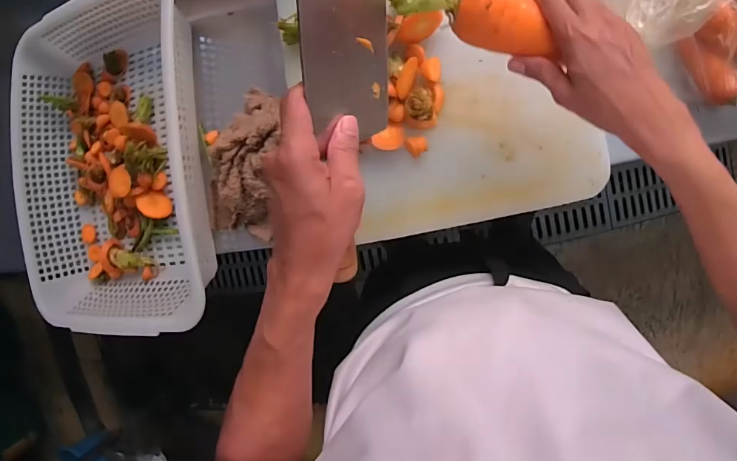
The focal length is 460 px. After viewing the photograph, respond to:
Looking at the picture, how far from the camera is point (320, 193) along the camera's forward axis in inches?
11.40

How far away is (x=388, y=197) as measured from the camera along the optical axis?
19.68 inches

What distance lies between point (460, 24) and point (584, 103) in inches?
4.44

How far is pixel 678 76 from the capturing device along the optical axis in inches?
16.84

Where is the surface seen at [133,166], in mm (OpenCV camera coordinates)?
(-316, -72, 543)

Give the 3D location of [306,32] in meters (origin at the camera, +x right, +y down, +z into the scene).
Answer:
(-0.044, -0.125, 0.272)

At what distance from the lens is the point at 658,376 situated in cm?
27.4

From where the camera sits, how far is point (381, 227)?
0.51 metres

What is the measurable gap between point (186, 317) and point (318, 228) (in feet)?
0.94

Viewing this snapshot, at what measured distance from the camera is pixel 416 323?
395 mm

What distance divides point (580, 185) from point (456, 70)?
0.617ft

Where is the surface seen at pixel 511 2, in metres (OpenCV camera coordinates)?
(0.103, -0.170, 0.297)

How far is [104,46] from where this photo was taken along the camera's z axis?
0.59 m

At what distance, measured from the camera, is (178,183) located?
1.533 feet

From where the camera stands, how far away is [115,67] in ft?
1.91

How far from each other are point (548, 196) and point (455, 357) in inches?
9.29
